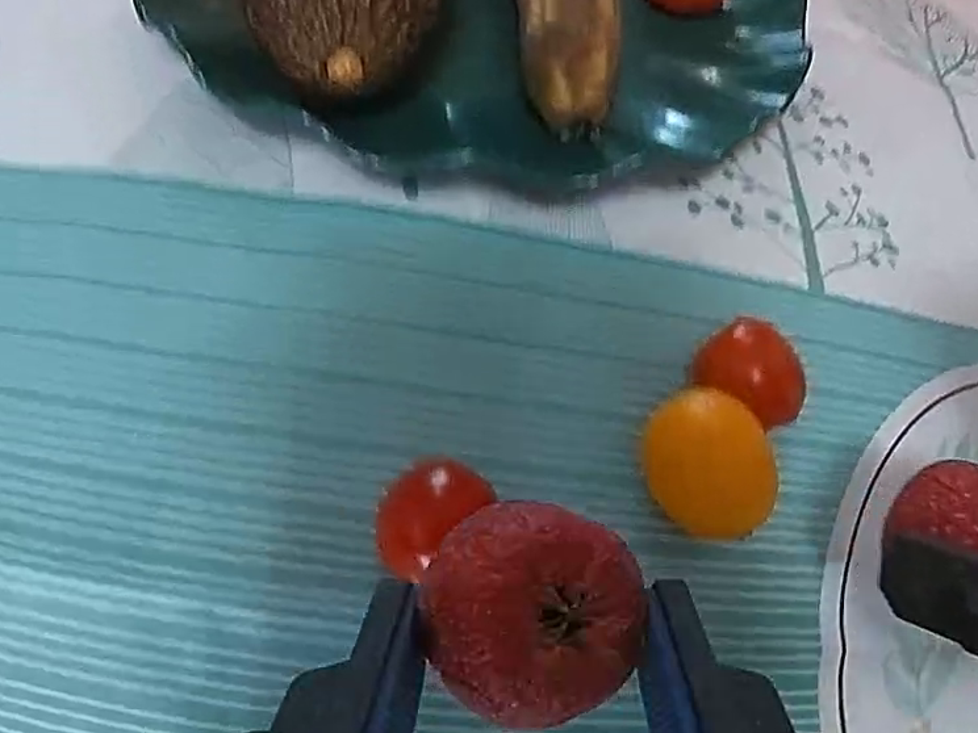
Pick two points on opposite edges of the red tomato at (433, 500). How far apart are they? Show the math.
Real span ~ 2.7 cm
Edge pixels: (380, 557), (467, 466)
Span in the image = sqrt((467 - 380)**2 + (557 - 466)**2) = 126 px
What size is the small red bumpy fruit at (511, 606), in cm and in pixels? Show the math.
Real span ~ 3.1 cm
Edge pixels: (431, 566), (632, 667)
Span in the image = sqrt((632 - 431)**2 + (667 - 566)**2) = 225 px
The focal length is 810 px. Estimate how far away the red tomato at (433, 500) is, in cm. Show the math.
Distance from the camera = focal length * real span / span in the image = 810 * 2.7 / 126 = 17.4 cm
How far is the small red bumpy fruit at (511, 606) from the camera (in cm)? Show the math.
Distance from the camera = focal length * real span / span in the image = 810 * 3.1 / 225 = 11.2 cm
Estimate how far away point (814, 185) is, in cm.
26.1
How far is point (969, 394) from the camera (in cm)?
24.2
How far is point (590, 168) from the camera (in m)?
0.209
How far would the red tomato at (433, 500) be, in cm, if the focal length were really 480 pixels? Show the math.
Distance from the camera = focal length * real span / span in the image = 480 * 2.7 / 126 = 10.3 cm
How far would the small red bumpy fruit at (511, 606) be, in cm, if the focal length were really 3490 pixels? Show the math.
Distance from the camera = focal length * real span / span in the image = 3490 * 3.1 / 225 = 48.1 cm
